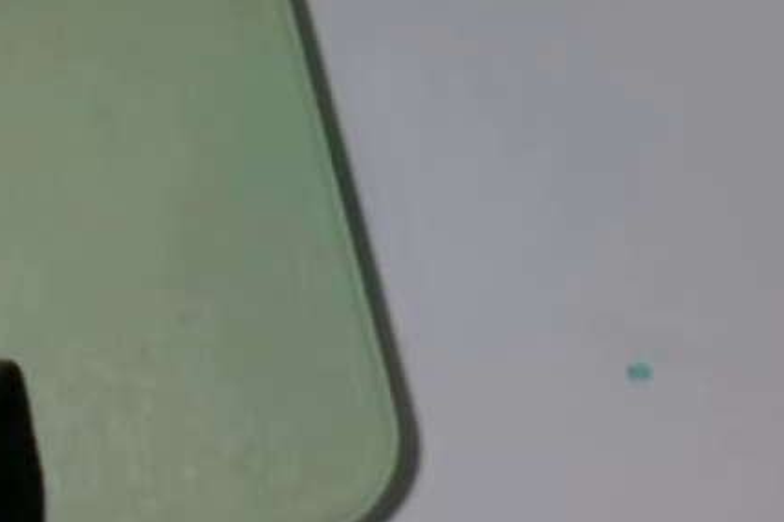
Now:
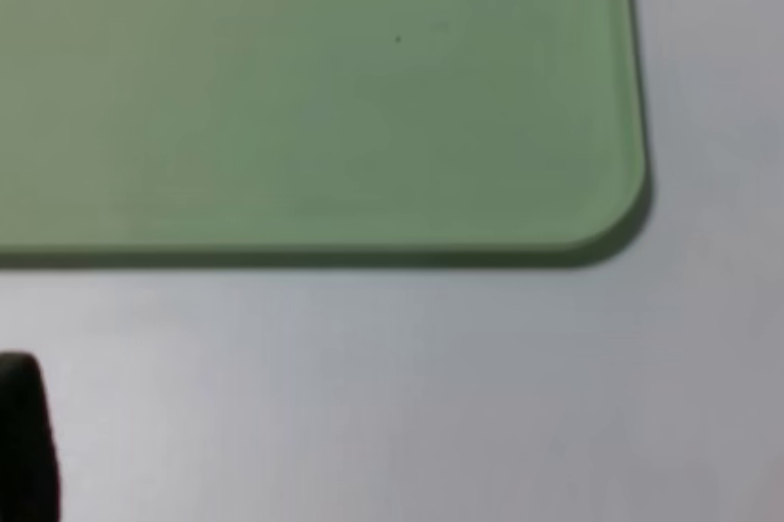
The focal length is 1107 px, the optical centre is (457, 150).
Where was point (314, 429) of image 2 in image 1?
out of view
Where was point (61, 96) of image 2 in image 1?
out of view
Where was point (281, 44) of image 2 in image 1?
hidden
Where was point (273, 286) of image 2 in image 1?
out of view
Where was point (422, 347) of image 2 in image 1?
out of view
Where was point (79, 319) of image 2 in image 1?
out of view
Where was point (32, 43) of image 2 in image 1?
out of view
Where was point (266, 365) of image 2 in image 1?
out of view
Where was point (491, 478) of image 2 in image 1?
out of view
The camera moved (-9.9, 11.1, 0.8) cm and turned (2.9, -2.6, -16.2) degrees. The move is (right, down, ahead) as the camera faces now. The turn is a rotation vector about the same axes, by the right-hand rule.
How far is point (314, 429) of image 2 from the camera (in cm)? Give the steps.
In image 1: out of view, so can't triangulate
Depth ≈ 33.2 cm
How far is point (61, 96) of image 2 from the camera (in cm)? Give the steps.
In image 1: out of view, so can't triangulate
Depth ≈ 38.1 cm
